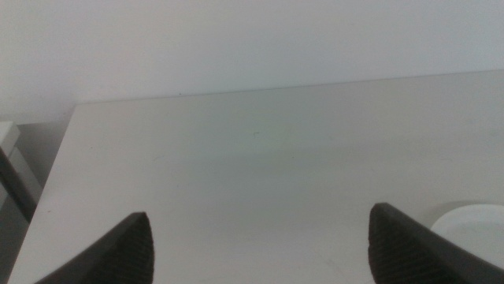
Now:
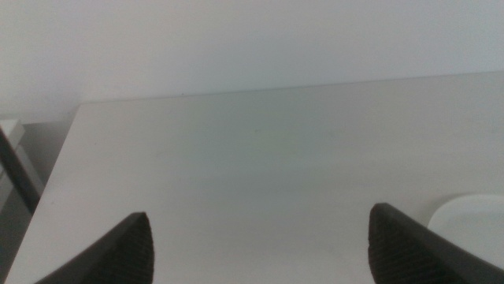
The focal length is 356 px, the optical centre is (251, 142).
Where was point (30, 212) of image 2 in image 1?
[26, 219]
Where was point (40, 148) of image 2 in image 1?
[37, 149]
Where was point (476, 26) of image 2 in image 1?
[481, 24]
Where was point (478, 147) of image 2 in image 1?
[481, 151]
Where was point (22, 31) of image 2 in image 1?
[15, 31]
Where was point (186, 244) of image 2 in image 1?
[185, 255]
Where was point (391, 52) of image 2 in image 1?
[394, 50]
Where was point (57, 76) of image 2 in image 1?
[52, 76]
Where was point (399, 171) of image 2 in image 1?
[402, 176]
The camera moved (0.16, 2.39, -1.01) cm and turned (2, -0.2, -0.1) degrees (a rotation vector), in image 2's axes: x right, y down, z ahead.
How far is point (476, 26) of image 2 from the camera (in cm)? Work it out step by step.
Match in image 1: (481, 24)
Lens distortion: small
With the camera's turn undone = (481, 24) rotated by (-2, 0.2, 0.1) degrees = (480, 38)
Disparity in y = 38 − 26 = 12 px
Pixels from centre = 38 − 142 = -104 px
Depth = (focal length × move down − pixels from centre × move ahead) ÷ disparity = (356 × 2.39 − (-104) × (-1.01)) ÷ 12 = (850.84 − 105.04) ÷ 12 = 745.8 ÷ 12 = 62.1 cm
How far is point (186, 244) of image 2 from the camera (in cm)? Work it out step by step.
Match in image 1: (185, 255)
Lens distortion: small
With the camera's turn undone = (185, 255) rotated by (-2, 0.2, 0.1) degrees = (185, 269)
Disparity in y = 269 − 244 = 25 px
Pixels from centre = 269 − 142 = 127 px
Depth = (focal length × move down − pixels from centre × move ahead) ÷ disparity = (356 × 2.39 − 127 × (-1.01)) ÷ 25 = (850.84 − (-128.27)) ÷ 25 = 979.11 ÷ 25 = 39.2 cm
